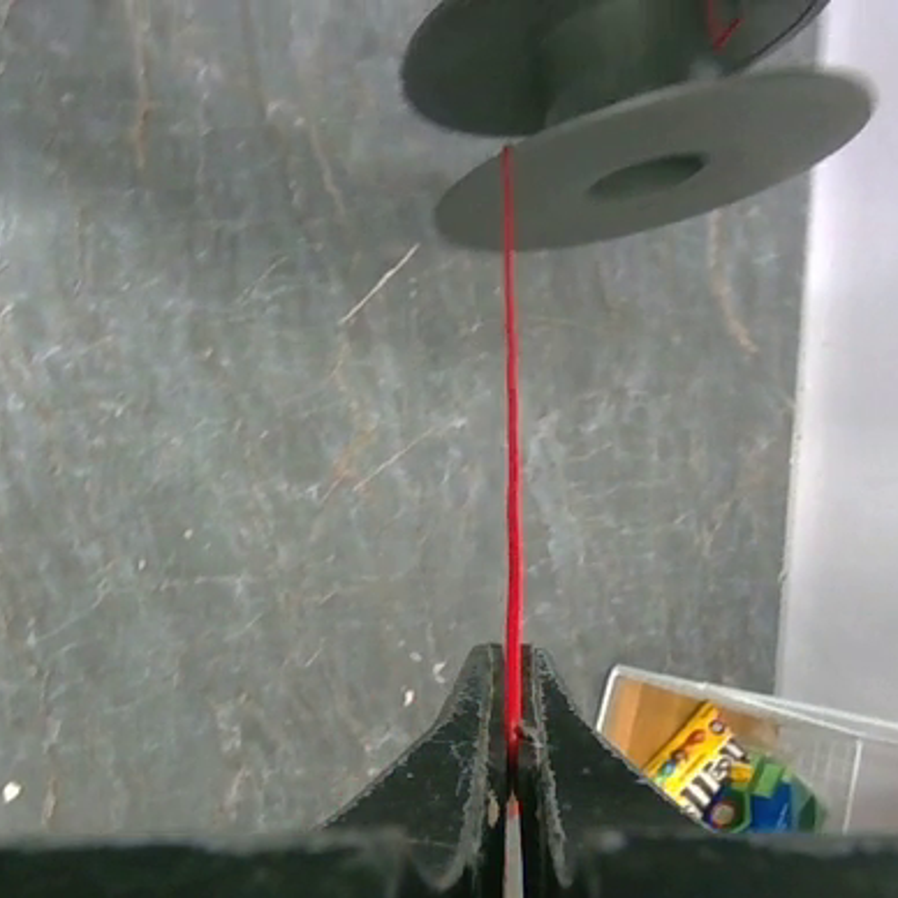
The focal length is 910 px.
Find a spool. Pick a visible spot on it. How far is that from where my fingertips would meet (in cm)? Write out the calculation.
Where the fingertips would meet: pixel (510, 668), depth ≈ 14.9 cm
Spool: pixel (649, 137), depth ≈ 34.8 cm
Forward = object depth − fingertip depth = 34.8 − 14.9 = 19.9 cm
Right of the fingertips ≈ 5.1 cm
Down from the fingertips ≈ -18.0 cm
Total distance = √(forward² + right² + down²) = √(19.9² + 5.1² + (-18.0)²) = 27.3 cm
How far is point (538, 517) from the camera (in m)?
0.574
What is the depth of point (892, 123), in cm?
72.8
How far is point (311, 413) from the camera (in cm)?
47.4
